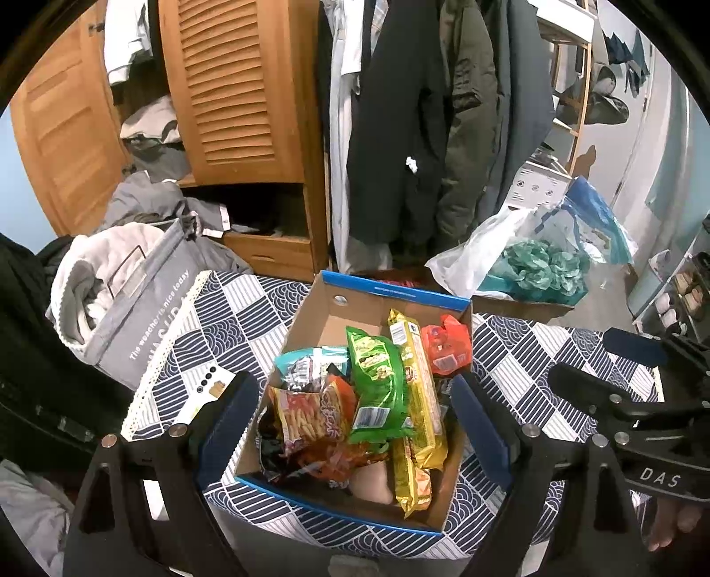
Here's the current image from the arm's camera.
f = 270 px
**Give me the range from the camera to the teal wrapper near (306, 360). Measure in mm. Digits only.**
317

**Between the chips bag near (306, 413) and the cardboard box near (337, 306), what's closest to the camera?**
chips bag

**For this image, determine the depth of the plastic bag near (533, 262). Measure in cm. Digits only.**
47.5

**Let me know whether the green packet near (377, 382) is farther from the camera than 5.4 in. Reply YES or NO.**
YES

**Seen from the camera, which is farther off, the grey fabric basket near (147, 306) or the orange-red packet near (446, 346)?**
grey fabric basket

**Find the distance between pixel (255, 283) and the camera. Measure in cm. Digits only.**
51.7

